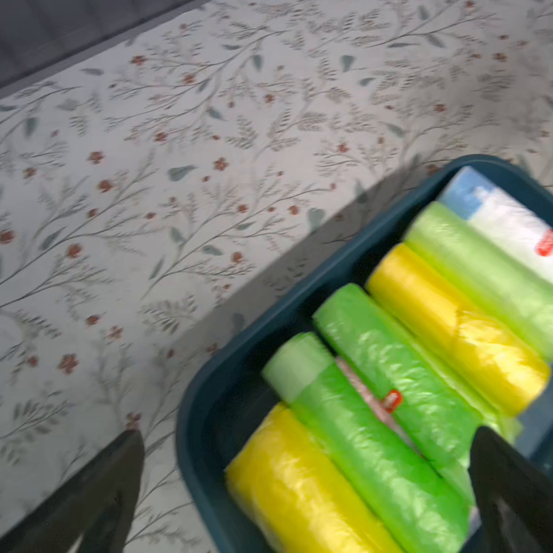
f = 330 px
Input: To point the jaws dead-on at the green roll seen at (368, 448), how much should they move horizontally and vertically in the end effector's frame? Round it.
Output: 0.04 meters to the right / 0.10 meters down
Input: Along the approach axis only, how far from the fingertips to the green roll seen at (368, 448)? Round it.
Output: 0.07 meters
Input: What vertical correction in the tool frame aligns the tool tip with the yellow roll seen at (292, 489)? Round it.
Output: 0.11 meters down
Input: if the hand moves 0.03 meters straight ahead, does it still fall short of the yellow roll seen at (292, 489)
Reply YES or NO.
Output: YES
